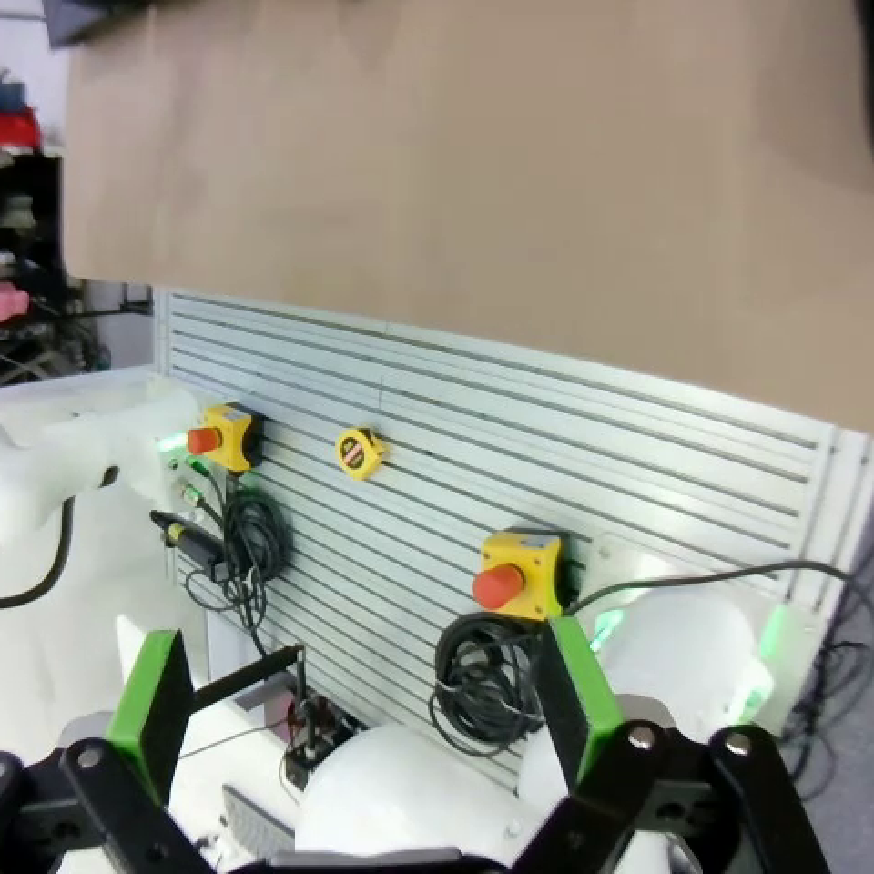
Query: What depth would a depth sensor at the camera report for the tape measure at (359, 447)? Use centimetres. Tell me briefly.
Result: In this image, the depth of the tape measure at (359, 447) is roughly 78.6 cm.
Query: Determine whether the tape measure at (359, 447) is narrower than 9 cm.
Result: yes
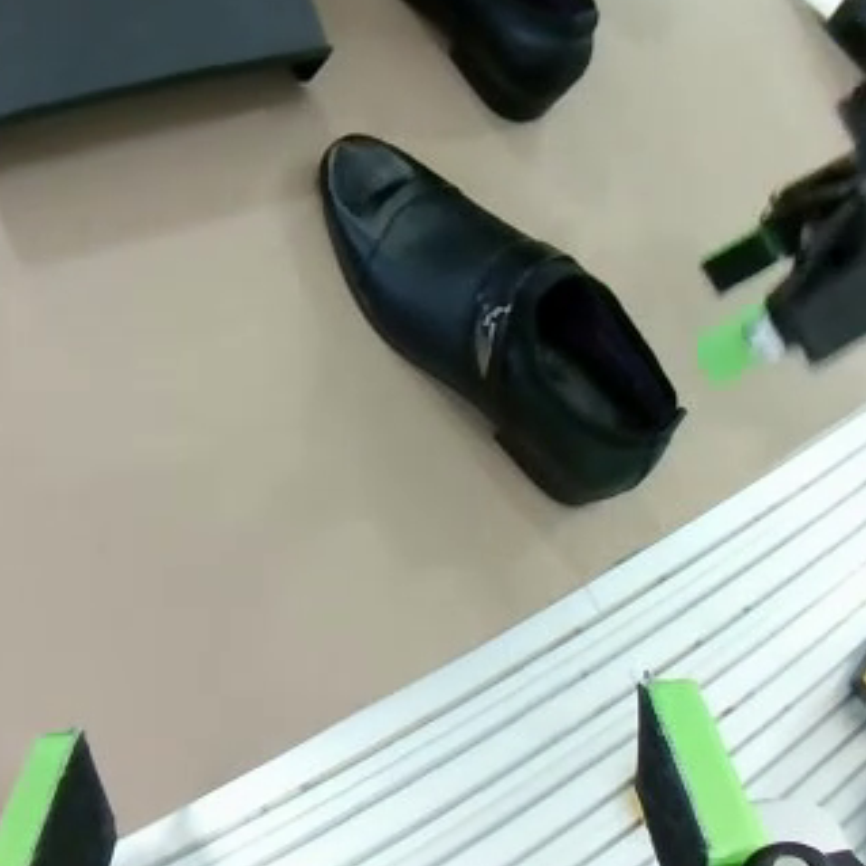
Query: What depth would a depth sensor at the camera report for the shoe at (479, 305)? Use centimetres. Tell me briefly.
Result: In this image, the depth of the shoe at (479, 305) is roughly 53.2 cm.
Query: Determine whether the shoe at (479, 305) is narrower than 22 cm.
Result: yes
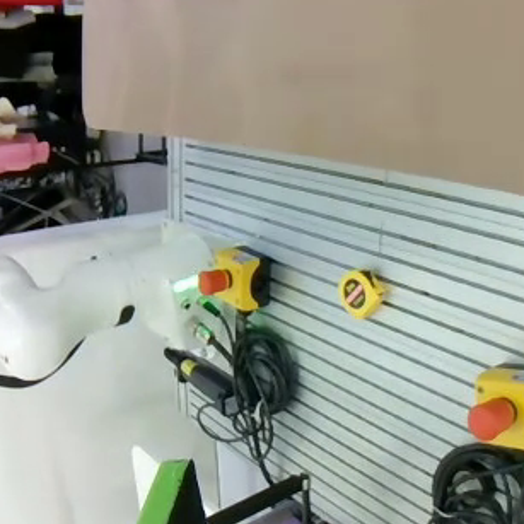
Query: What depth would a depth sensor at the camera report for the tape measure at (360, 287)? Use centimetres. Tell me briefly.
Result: In this image, the depth of the tape measure at (360, 287) is roughly 78.5 cm.
